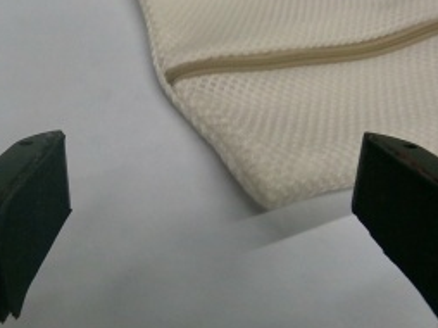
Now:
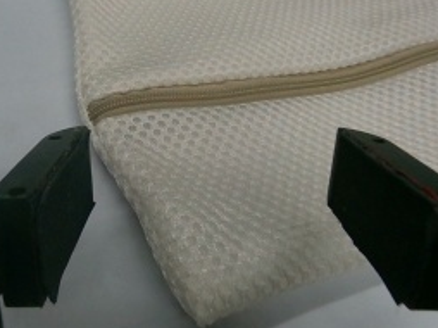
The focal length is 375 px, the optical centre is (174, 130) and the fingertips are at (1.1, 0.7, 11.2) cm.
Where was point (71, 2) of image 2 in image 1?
[142, 2]
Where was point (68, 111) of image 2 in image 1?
[149, 79]
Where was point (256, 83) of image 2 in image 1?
[295, 54]
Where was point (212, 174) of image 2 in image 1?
[268, 115]
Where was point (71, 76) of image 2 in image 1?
[149, 55]
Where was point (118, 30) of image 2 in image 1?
[181, 19]
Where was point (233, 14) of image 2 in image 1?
[271, 5]
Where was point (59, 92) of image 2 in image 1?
[140, 66]
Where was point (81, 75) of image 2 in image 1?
[157, 52]
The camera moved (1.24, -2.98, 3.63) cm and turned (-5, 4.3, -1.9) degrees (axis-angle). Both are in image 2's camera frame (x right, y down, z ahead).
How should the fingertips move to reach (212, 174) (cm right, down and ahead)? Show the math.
Match in image 1: (268, 115)
Lens distortion: small
Without the rotation = (268, 115) rotated by (5, -4.3, 1.9) degrees = (240, 85)
Shift in y = 85 - 174 = -89 px
Pixels from centre = 85 - 130 = -45 px
Depth = (focal length * move down - pixels from centre * move ahead) / shift = (375 * (-2.98) - (-45) * 3.63) / (-89) = (-1117.5 - (-163.35)) / (-89) = -954.15 / (-89) = 10.7 cm
Right of the camera = (x - centre x) * depth / focal length = (212 - 174) * 10.7 / 375 = 1.1 cm
Down from the camera = (y - centre y) * depth / focal length = (174 - 130) * 10.7 / 375 = 1.3 cm
Offset = (right, down, depth) - fingertips = (1.1, 1.3, 10.7) - (1.1, 0.7, 11.2) = (0.0, 0.6, -0.5) cm
Between the fingers? yes
